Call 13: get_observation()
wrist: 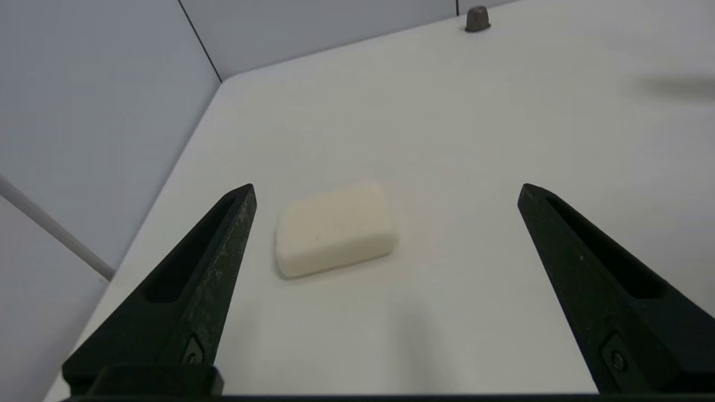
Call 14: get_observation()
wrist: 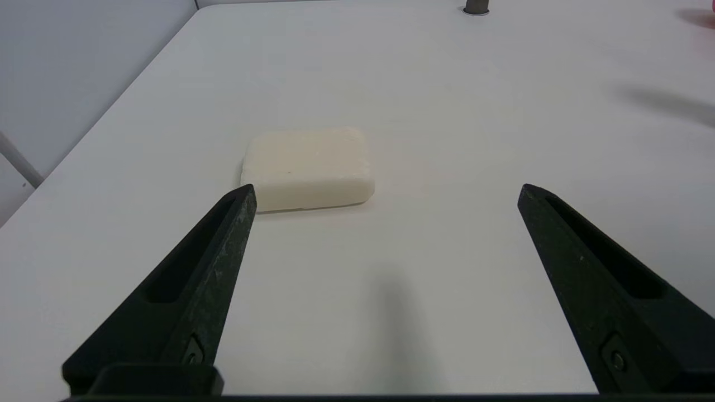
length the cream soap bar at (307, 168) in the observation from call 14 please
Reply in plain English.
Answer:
Looks like 84 mm.
